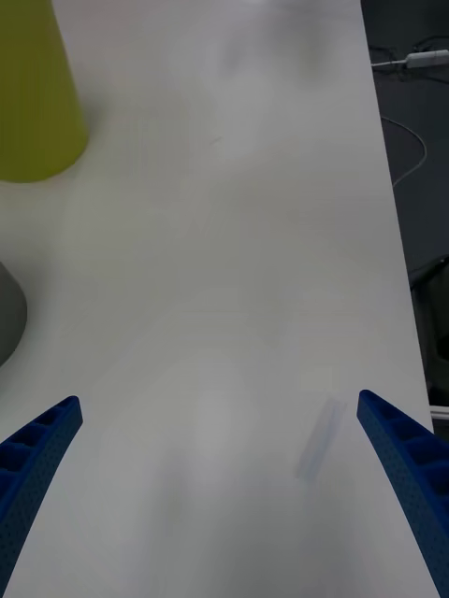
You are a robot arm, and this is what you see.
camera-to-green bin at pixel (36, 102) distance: 41 cm.
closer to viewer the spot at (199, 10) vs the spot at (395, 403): The spot at (395, 403).
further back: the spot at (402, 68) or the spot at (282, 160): The spot at (402, 68).
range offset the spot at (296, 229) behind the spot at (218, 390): 9 cm.
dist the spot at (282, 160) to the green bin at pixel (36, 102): 31 cm.
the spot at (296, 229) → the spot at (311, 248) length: 3 cm.
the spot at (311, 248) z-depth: 44 cm.
